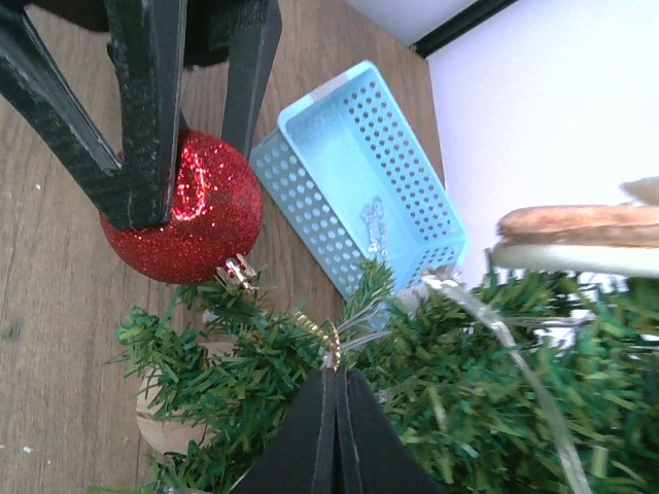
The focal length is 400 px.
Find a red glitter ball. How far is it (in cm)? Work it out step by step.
Location: (216, 216)
Opposite edges: (139, 272), (245, 159)
Size in pixels = sqrt((245 - 139)**2 + (272 - 159)**2) = 155 px
Real size ~ 4.6 cm
Distance = focal length * real size / size in pixels = 400 * 4.6 / 155 = 11.9 cm
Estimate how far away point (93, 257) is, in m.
0.323
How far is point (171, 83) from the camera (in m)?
0.095
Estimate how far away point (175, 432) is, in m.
0.295
